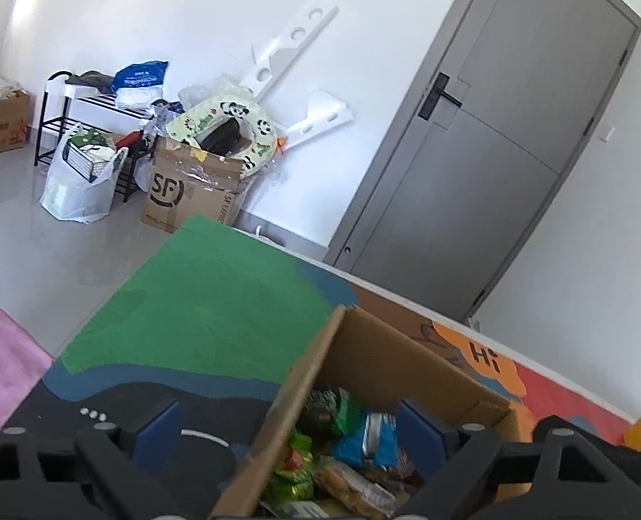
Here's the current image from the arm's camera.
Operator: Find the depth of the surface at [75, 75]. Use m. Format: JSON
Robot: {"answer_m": 1.62}
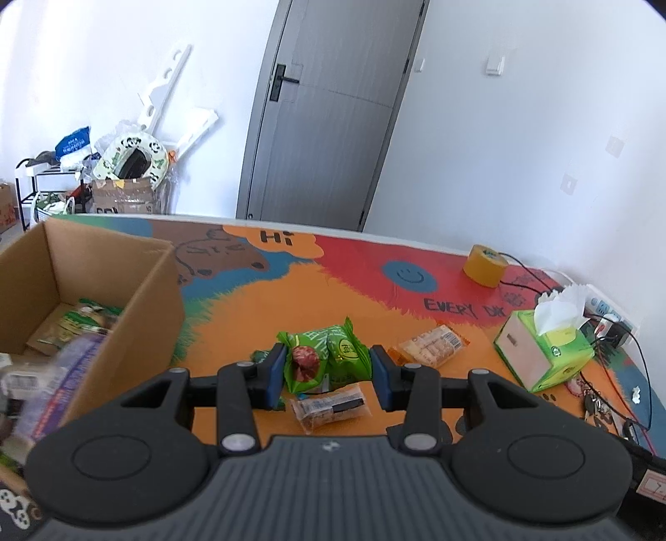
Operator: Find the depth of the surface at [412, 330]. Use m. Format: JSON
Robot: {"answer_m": 0.37}
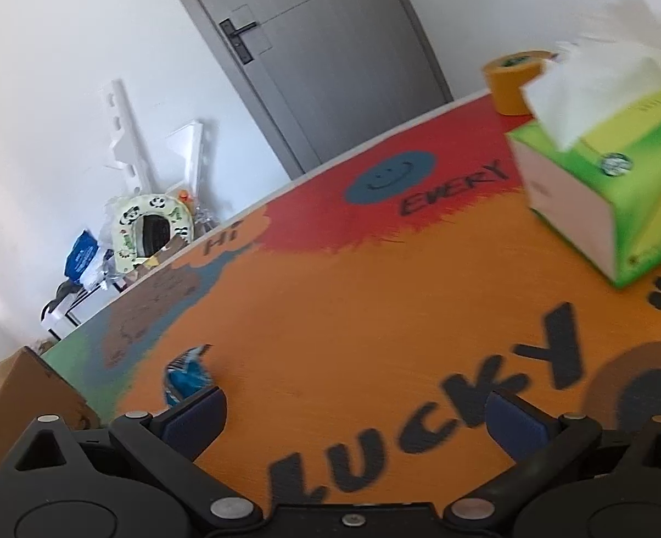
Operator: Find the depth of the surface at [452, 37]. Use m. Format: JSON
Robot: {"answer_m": 1.37}
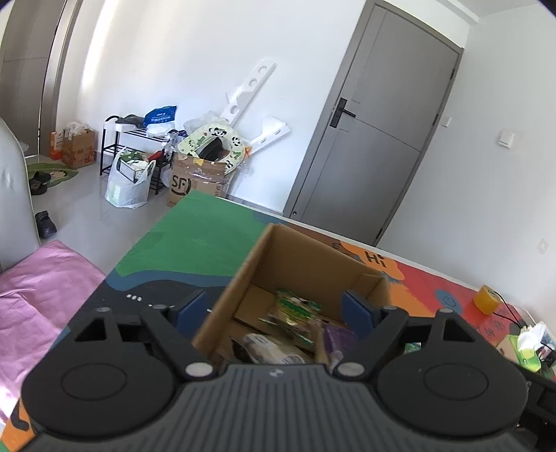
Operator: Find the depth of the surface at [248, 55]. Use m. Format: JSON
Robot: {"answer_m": 1.52}
